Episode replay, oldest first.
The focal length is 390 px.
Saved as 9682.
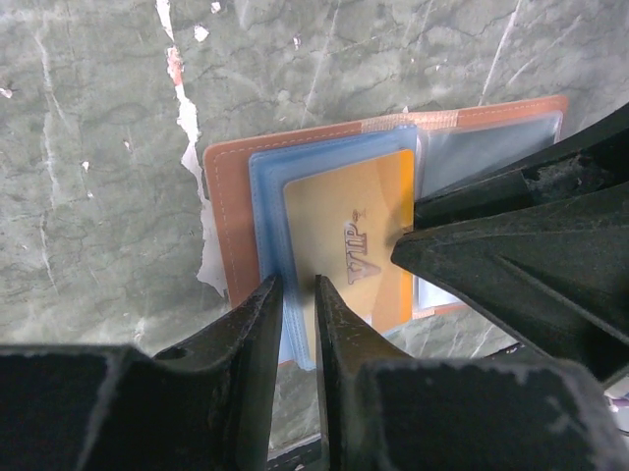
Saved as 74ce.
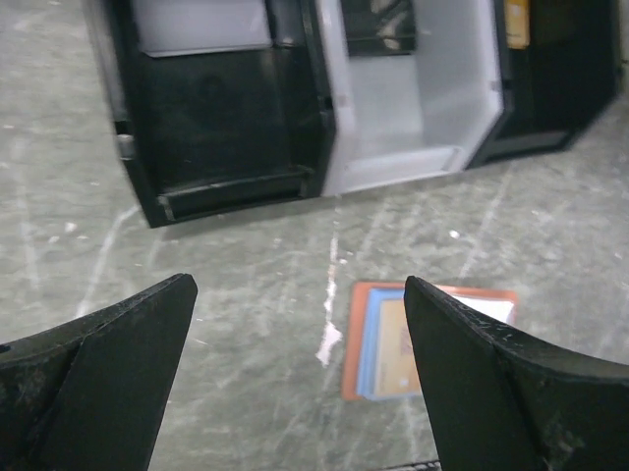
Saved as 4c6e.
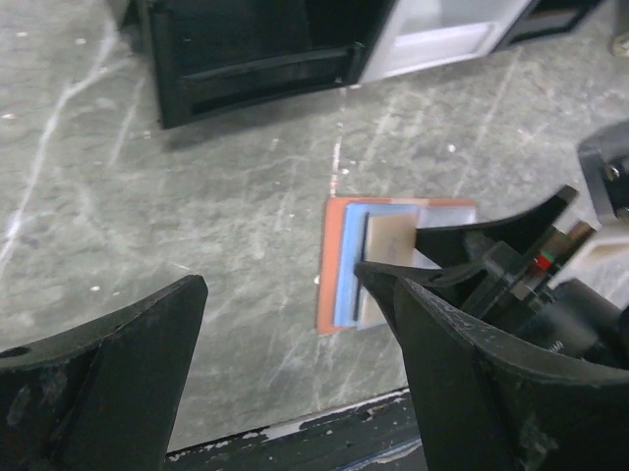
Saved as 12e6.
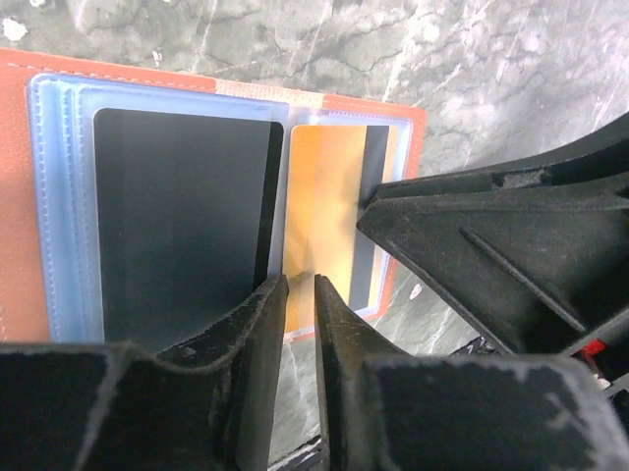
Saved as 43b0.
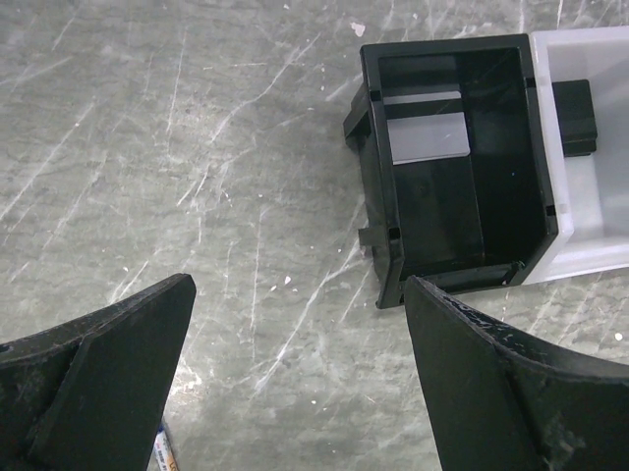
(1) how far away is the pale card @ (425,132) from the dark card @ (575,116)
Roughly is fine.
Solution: 14 centimeters.
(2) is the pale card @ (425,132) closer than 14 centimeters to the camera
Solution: No.
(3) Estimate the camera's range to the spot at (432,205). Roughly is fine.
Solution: 33 centimeters.
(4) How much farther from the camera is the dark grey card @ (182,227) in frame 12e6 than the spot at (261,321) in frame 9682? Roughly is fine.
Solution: 2 centimeters.
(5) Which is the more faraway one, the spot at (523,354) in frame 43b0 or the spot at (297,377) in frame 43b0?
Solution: The spot at (297,377) in frame 43b0.
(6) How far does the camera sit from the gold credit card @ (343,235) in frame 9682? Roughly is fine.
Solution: 15 centimeters.
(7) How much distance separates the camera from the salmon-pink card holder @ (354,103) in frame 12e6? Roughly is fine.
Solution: 15 centimeters.
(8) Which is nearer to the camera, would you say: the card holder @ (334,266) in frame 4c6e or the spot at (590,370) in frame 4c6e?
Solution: The spot at (590,370) in frame 4c6e.
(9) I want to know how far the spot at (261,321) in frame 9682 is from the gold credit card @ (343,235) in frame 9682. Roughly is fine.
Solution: 6 centimeters.
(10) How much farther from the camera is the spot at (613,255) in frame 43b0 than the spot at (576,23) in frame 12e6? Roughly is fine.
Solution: 8 centimeters.
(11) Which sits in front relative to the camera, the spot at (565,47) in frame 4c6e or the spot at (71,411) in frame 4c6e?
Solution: The spot at (71,411) in frame 4c6e.
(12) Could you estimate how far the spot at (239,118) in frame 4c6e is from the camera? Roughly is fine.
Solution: 23 centimeters.
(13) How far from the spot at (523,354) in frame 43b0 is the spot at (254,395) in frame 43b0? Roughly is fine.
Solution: 27 centimeters.
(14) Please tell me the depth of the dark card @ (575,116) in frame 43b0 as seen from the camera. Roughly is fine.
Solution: 34 centimeters.
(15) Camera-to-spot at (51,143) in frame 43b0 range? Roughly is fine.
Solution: 29 centimeters.
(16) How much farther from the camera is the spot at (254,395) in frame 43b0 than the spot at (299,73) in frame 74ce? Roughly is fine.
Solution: 6 centimeters.
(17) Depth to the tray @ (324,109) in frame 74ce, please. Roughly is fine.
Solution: 22 centimeters.
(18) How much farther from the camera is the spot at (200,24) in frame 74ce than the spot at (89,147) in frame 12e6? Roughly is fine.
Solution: 17 centimeters.
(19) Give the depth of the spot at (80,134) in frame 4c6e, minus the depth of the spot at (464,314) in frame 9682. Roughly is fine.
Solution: -3 centimeters.
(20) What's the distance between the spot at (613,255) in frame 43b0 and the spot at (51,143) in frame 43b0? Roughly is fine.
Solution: 45 centimeters.
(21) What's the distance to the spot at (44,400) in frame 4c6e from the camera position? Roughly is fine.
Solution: 6 centimeters.
